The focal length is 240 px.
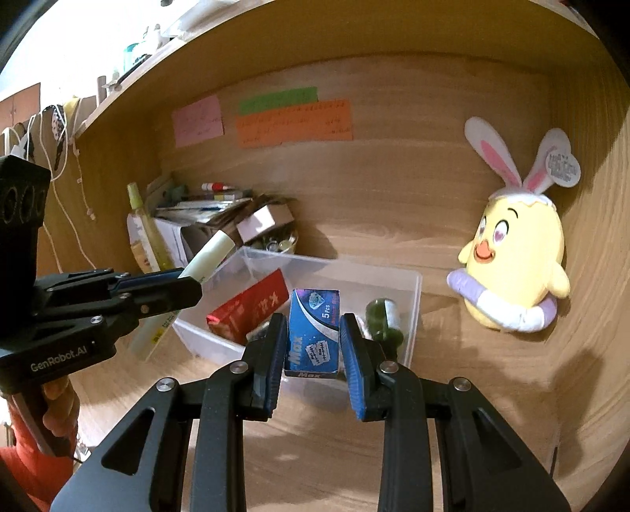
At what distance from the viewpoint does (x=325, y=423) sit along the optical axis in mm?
201

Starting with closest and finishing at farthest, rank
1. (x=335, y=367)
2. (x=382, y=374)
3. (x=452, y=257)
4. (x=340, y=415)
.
(x=382, y=374) → (x=335, y=367) → (x=340, y=415) → (x=452, y=257)

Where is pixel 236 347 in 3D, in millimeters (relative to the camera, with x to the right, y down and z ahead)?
(-67, 78, 206)

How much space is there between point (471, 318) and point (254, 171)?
43.0 cm

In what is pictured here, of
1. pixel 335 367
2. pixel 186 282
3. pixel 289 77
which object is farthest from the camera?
pixel 289 77

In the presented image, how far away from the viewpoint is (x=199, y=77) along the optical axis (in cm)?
26.6

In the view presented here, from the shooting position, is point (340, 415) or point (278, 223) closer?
point (340, 415)

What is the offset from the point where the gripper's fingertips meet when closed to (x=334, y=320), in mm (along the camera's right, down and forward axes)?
(12, -6, -6)

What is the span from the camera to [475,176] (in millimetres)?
280

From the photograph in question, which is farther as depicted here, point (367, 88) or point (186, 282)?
point (367, 88)

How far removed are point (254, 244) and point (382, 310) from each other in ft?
0.768

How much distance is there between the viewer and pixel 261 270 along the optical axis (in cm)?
37.0

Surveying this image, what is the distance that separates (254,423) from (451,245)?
37.8 cm

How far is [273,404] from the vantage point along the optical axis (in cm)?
7.1

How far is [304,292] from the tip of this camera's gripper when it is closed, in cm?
2.1

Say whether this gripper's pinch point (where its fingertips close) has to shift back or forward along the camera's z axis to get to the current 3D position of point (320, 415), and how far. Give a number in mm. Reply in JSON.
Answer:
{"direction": "forward", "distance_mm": 80}

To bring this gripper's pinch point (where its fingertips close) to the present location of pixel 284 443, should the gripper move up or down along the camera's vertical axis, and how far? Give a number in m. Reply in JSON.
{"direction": "down", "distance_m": 0.138}

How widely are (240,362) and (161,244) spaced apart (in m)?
0.398

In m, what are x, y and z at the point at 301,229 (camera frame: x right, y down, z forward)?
(-0.016, -0.060, 0.446)

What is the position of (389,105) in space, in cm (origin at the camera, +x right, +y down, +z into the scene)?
(11.2, -22.0, 27.8)

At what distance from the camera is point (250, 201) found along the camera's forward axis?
389mm

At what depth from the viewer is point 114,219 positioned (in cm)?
39.9

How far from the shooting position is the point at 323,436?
7.42 inches

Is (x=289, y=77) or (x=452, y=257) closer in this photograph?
(x=289, y=77)

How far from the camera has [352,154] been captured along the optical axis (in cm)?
34.1

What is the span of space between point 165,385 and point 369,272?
260 mm
